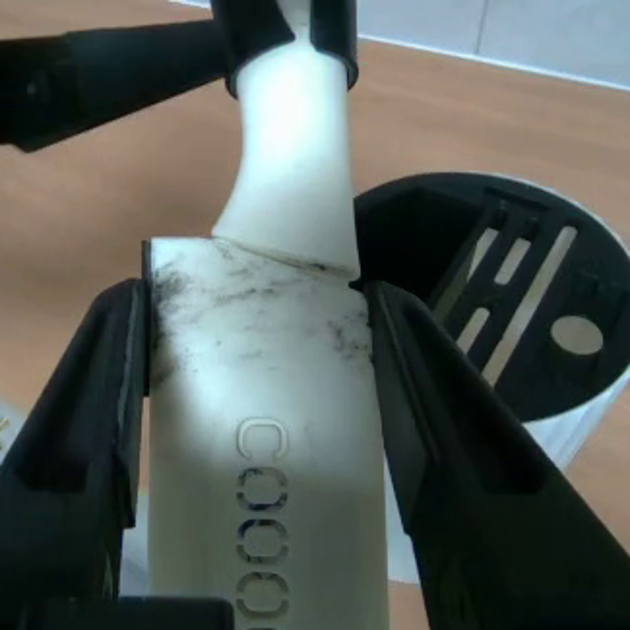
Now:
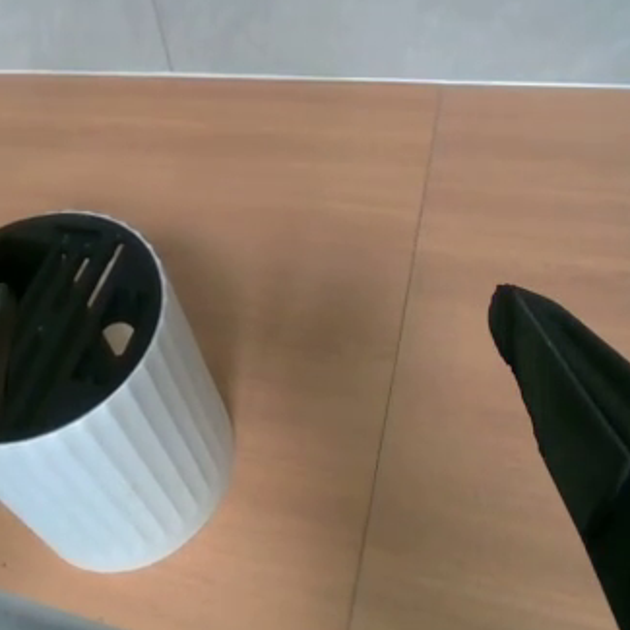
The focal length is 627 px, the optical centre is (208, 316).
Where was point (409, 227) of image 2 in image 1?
out of view
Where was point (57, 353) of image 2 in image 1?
[493, 334]
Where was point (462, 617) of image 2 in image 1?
out of view
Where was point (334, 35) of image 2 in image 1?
out of view
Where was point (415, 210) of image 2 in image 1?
out of view
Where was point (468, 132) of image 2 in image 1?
out of view
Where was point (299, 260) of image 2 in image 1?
hidden
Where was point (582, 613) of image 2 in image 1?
out of view
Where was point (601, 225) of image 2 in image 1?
out of view
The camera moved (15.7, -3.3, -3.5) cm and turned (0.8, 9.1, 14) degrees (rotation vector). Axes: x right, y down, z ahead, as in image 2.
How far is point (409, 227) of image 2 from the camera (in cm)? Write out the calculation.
Same point in image 1: out of view, so can't triangulate
Depth by eye ≈ 58.5 cm
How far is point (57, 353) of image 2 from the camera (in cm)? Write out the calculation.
Same point in image 1: (493, 334)
Lens distortion: small
Without the rotation = (493, 334) rotated by (-0.8, -9.1, -14) degrees = (378, 288)
Shift in x = 378 − 57 = 321 px
Pixels from centre = 378 − 208 = 170 px
Depth = (focal length × move right − pixels from centre × move ahead) ÷ shift = (627 × 15.7 − 170 × (-3.5)) ÷ 321 = (9843.9 − (-595)) ÷ 321 = 10438.9 ÷ 321 = 32.5 cm
